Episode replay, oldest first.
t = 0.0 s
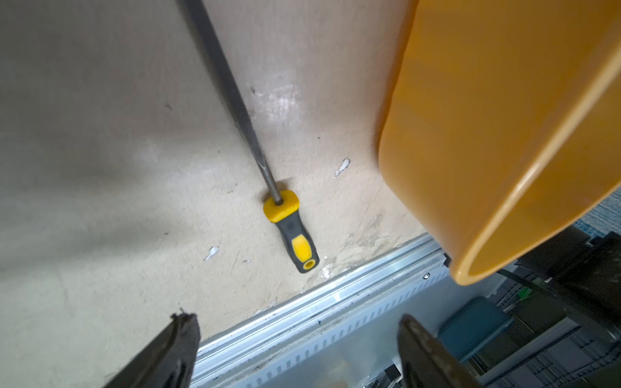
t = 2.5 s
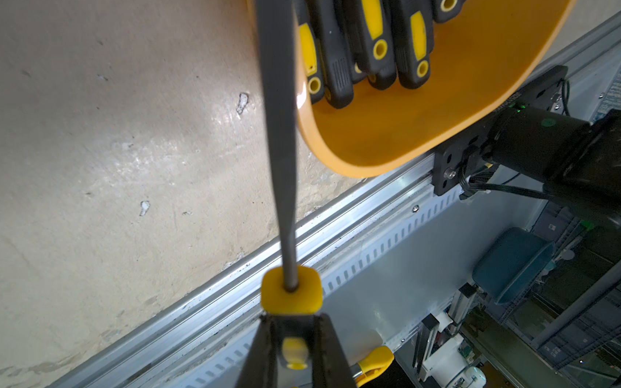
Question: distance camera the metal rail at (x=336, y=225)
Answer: Around 0.231 m

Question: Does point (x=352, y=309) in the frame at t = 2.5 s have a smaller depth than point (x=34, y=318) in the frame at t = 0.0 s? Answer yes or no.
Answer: No

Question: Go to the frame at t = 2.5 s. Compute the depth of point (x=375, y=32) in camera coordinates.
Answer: Around 0.115 m

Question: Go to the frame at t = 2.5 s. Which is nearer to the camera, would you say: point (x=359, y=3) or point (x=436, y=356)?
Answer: Point (x=359, y=3)

